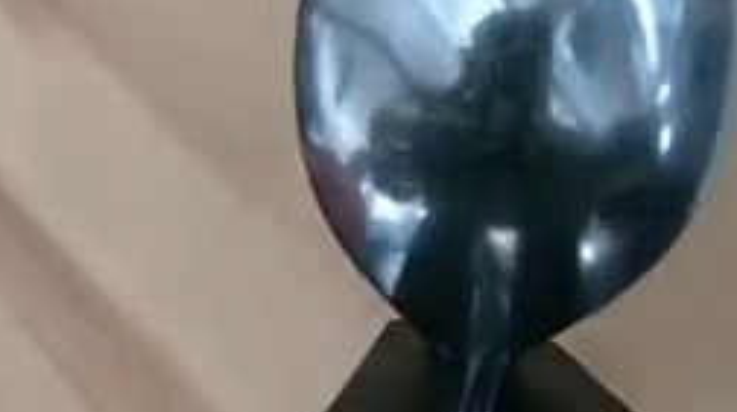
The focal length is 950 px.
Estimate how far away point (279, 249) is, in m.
0.23
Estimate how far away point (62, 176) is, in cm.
24.1
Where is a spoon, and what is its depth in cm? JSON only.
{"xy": [519, 10], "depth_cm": 7.7}
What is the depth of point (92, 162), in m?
0.24
